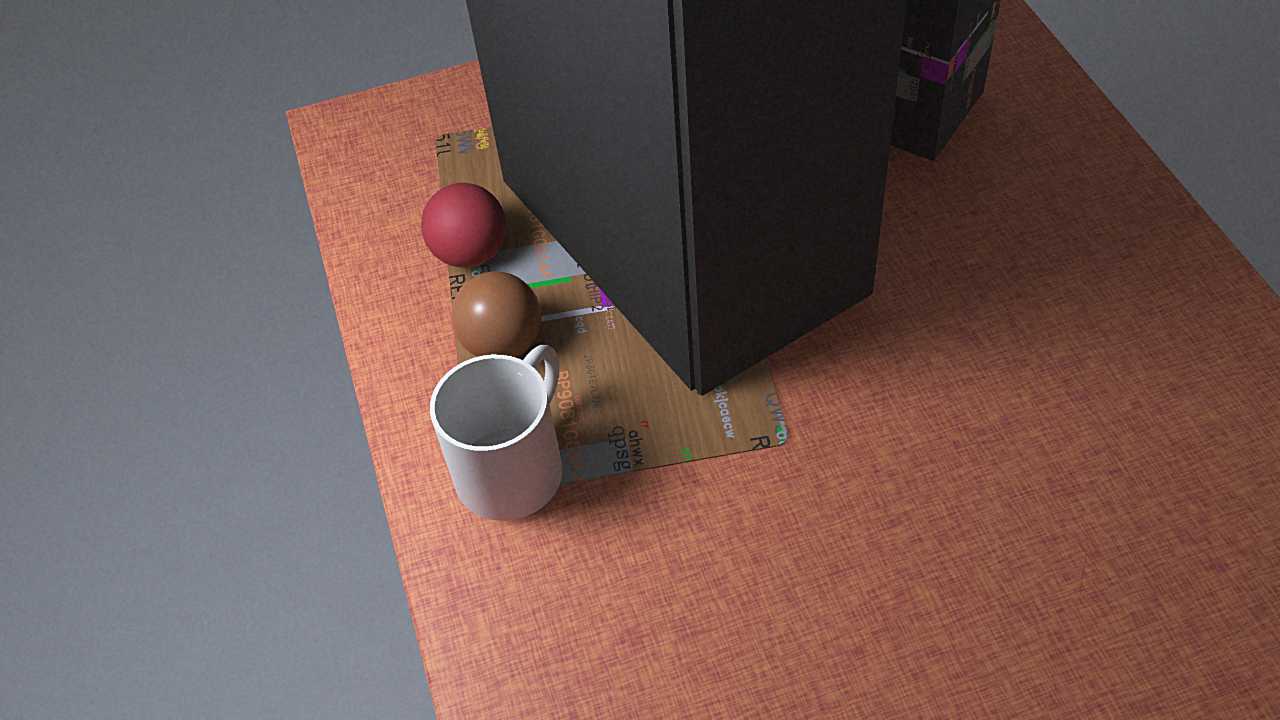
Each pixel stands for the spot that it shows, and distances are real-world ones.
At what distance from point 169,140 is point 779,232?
5.273ft

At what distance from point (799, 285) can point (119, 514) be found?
1169mm

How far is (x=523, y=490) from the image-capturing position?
2.860ft

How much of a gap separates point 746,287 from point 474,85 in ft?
1.372

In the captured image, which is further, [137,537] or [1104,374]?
[137,537]

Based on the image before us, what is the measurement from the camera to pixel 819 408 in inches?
36.87

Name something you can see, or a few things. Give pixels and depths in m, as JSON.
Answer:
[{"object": "ball", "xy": [496, 315], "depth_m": 0.931}]

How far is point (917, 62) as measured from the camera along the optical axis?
101.4cm

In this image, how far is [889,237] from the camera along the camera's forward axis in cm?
103.2

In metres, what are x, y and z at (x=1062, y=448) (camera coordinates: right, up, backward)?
(0.294, -0.062, -0.902)

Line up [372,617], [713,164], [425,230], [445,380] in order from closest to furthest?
[713,164]
[445,380]
[425,230]
[372,617]

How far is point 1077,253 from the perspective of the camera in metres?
1.009

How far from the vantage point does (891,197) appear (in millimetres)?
1059

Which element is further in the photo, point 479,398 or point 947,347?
point 947,347

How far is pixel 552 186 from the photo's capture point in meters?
0.992

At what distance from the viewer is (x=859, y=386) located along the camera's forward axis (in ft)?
3.104

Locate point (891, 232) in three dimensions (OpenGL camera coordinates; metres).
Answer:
(0.201, 0.102, -1.035)

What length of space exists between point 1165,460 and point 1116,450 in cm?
3.2
